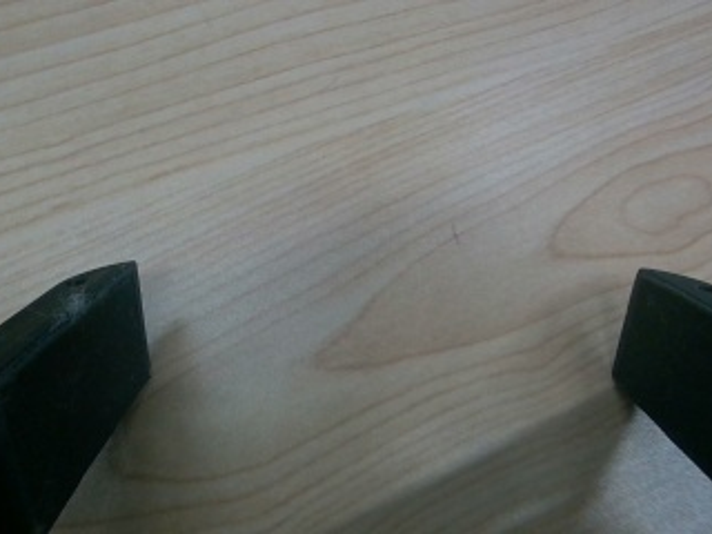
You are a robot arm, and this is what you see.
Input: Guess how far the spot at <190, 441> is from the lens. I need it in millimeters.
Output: 91 mm.
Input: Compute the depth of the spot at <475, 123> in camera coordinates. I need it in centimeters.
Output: 12.5 cm.
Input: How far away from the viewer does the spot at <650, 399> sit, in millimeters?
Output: 80 mm.
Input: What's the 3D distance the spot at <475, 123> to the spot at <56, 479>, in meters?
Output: 0.115 m.
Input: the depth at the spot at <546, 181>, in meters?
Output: 0.119 m.
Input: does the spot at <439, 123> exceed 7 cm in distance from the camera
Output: Yep.
